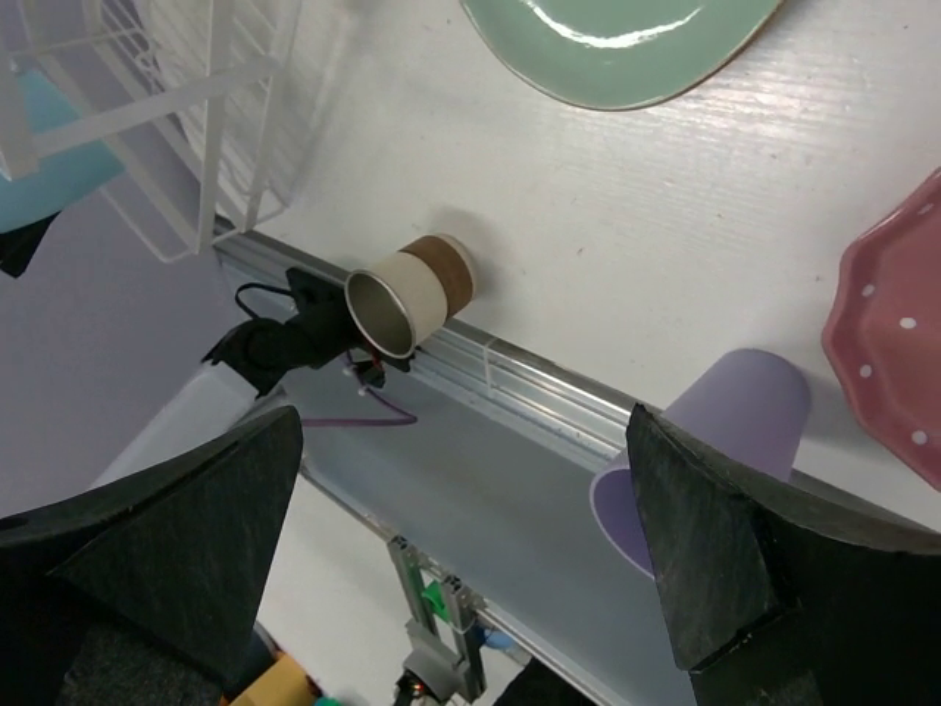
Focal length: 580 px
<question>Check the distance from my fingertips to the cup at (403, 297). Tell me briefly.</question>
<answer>Roughly 0.284 m.</answer>
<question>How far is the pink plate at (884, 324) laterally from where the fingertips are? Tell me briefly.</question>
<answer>For the pink plate: 0.201 m to the right.</answer>
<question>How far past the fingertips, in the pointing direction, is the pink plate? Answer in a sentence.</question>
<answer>The pink plate is 0.109 m ahead.</answer>
